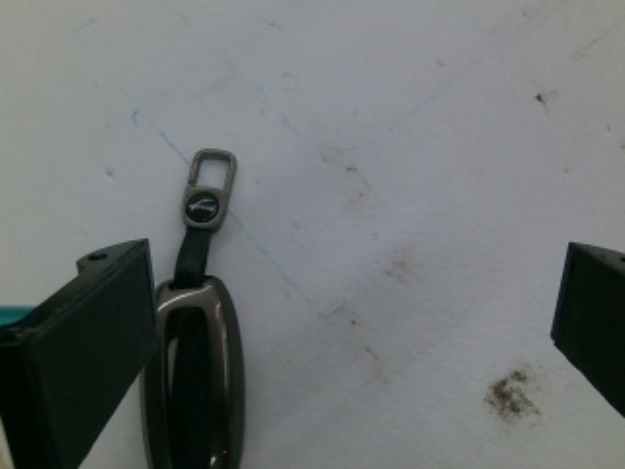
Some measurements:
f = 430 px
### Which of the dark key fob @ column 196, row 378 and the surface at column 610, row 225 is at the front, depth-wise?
the dark key fob @ column 196, row 378

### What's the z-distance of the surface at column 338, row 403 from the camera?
7.1 inches

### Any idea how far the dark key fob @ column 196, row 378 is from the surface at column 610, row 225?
8.2 inches

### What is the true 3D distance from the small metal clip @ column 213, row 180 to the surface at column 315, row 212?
2.1 inches

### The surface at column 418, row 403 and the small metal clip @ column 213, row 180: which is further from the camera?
the small metal clip @ column 213, row 180

